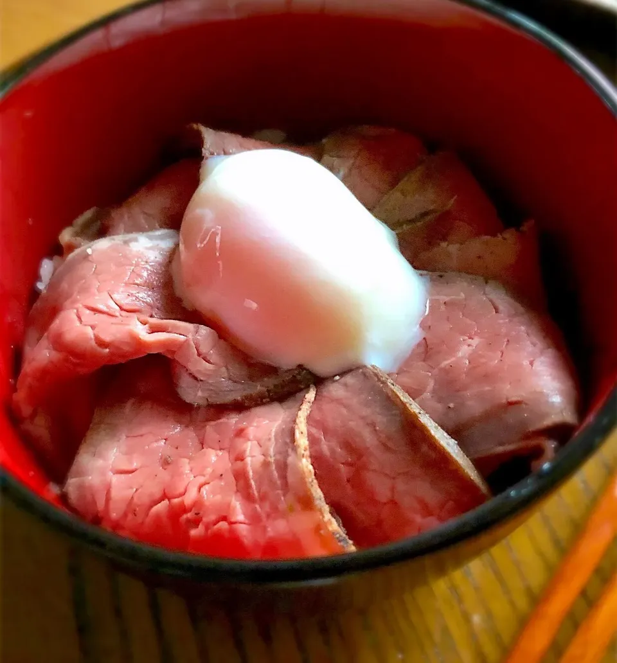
* **dist the sliced beef at column 128, row 328 to the soft-boiled egg at column 295, row 266 (cm):** 3.8
* **distance from the spot at pixel column 391, row 419 to the spot at pixel column 585, row 114 (cm):** 7.9
* **the spot at pixel column 391, row 419 depth (cm):** 20.6
